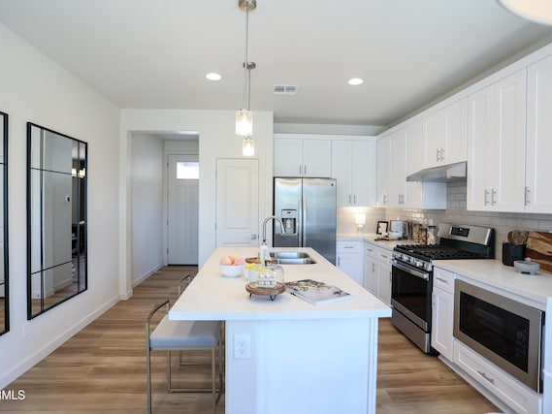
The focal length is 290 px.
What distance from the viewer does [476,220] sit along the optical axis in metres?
3.01

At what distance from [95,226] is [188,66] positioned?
2142mm

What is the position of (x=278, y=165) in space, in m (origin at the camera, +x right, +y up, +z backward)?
(0.04, 0.63, -4.37)

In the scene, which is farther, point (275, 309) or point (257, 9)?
point (257, 9)

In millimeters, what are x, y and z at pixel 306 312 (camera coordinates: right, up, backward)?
(142, -510, -1399)

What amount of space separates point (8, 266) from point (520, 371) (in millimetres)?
3557

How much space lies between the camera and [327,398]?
154 cm

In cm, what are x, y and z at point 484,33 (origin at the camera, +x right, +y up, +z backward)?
(155, 129, -221)

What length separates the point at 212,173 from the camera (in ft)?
13.3

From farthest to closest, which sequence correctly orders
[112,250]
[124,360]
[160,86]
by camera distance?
[112,250]
[160,86]
[124,360]

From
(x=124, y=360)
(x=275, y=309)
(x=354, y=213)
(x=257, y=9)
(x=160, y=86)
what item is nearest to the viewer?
(x=275, y=309)

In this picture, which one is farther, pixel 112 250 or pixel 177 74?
pixel 112 250

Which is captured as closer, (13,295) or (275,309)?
(275,309)

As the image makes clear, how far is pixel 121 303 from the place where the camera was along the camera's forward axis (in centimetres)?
388

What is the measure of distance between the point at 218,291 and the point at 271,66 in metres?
2.10

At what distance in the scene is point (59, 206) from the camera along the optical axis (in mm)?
2693

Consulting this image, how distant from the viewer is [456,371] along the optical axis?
245cm

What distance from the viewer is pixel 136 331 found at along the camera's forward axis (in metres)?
3.07

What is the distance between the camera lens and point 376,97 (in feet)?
11.6

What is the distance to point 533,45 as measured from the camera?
2420 mm

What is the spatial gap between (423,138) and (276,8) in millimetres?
2278

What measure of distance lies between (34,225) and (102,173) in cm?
127

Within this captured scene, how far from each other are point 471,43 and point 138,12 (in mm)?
2515
